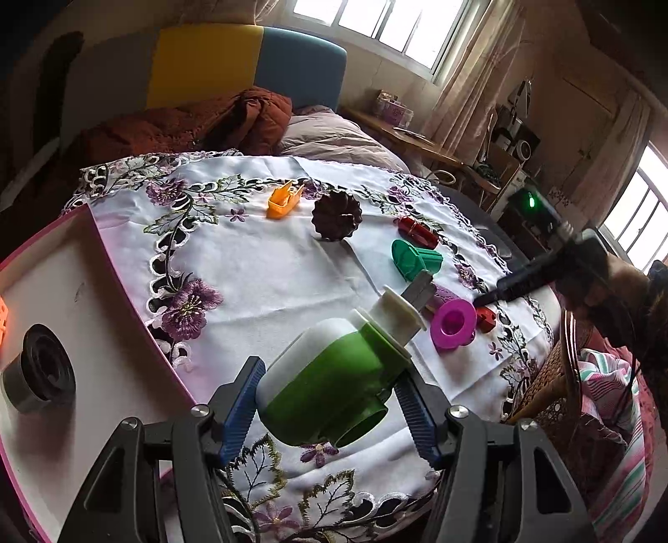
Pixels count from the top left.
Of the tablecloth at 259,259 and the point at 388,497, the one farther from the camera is the tablecloth at 259,259.
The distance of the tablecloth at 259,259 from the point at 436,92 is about one hundred eighty-three centimetres.
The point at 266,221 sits thirty centimetres from the camera.
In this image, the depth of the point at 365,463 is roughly sixteen centimetres.
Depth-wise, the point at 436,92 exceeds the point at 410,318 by one hundred fourteen centimetres.
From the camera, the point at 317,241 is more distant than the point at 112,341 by sixteen centimetres.
